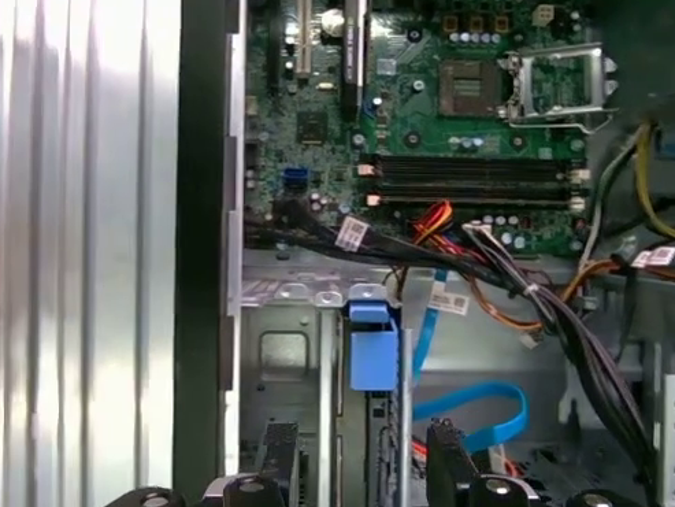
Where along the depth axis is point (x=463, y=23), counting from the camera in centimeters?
~38.0 cm.
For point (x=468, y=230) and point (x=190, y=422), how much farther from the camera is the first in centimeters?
~13.4 cm.
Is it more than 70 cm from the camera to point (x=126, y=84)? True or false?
False.
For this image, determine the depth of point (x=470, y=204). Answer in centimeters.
~37.8 cm.
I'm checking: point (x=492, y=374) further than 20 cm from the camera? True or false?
True.
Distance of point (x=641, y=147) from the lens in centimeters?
~37.1 cm.
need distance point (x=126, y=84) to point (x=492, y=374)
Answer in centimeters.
~34.4 cm.
